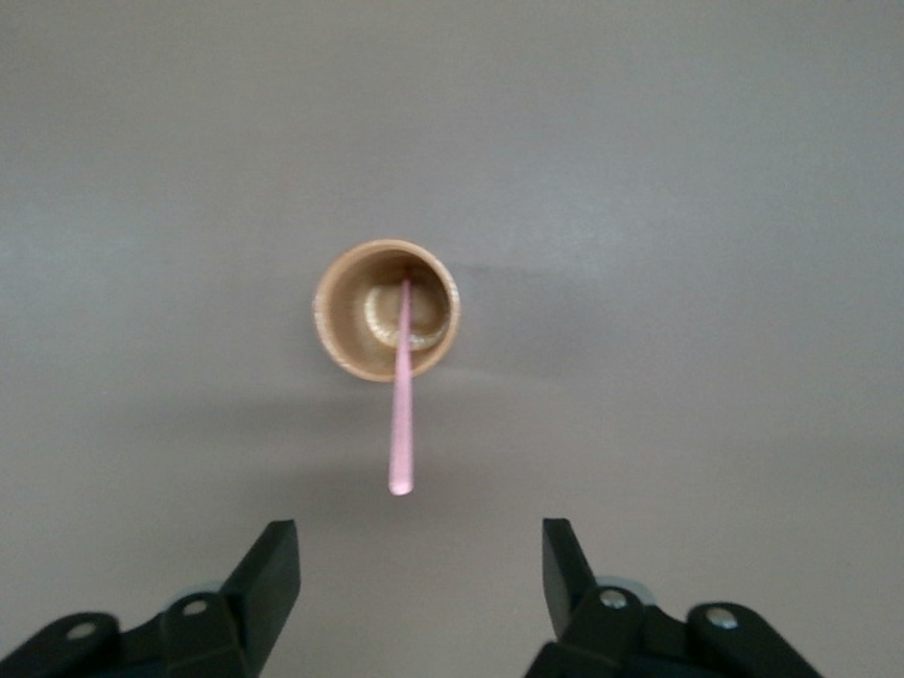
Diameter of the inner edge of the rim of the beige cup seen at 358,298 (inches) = 2.9
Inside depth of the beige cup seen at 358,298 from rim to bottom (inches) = 4.7
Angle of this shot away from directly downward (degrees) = 4
